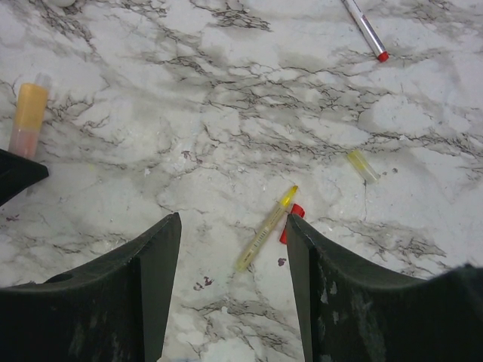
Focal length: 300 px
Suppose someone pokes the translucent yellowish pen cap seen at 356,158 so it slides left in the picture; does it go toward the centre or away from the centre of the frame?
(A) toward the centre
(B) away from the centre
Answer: A
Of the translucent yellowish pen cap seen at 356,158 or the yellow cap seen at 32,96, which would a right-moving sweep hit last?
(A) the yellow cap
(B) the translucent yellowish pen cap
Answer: B
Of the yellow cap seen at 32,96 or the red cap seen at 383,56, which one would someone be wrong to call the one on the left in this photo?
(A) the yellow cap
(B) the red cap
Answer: B
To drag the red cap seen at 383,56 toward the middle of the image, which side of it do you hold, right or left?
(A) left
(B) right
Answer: A
